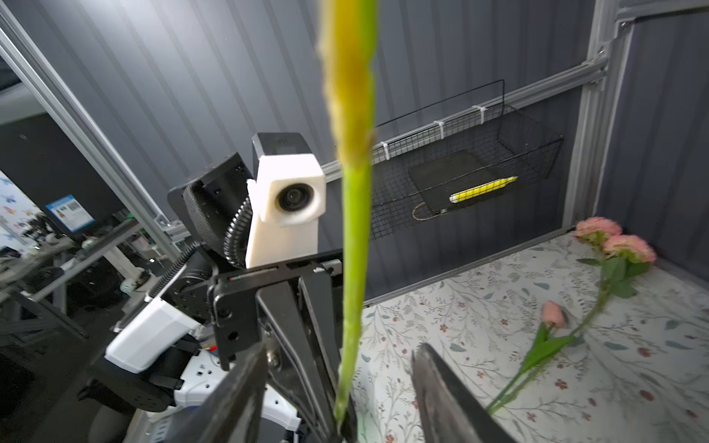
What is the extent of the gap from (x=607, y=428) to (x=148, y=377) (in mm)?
682

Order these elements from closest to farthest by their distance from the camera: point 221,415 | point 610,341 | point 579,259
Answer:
point 221,415
point 610,341
point 579,259

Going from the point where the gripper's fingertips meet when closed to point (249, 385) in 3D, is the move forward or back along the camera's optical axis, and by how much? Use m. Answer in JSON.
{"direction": "back", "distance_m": 0.019}

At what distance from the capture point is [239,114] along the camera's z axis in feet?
1.614

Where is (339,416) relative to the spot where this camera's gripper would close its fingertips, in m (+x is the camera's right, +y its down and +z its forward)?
(0.000, 0.030, 0.012)

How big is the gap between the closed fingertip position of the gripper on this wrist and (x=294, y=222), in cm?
7.6

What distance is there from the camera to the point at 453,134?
53.7cm

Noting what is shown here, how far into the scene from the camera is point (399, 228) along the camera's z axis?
66.5cm

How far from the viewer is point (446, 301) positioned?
2.055 feet

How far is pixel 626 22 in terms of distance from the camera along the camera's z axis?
472 millimetres

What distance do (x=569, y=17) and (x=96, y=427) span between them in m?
1.950

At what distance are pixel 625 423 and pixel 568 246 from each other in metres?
0.374

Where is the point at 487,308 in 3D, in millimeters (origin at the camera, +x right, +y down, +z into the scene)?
(340, 202, 576)

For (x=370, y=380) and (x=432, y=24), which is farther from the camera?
(x=370, y=380)

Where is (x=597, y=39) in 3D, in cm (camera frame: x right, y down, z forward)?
(52.1, -33.5, 50.5)

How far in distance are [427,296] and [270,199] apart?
0.622m

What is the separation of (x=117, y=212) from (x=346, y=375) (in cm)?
77.2

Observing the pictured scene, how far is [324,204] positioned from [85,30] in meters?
0.561

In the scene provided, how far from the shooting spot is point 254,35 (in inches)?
17.25

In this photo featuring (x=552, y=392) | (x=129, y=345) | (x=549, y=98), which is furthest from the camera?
(x=549, y=98)

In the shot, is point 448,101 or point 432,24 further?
point 448,101

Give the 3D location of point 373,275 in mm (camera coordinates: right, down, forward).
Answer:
(92, 164, 728)

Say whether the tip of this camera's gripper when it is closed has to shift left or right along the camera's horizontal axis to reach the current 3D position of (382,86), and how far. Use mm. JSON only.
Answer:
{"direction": "right", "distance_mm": 83}

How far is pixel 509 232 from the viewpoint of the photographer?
717mm

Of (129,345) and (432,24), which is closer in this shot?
(129,345)

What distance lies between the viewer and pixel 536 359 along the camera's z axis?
0.458m

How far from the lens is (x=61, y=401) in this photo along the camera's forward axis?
1886 millimetres
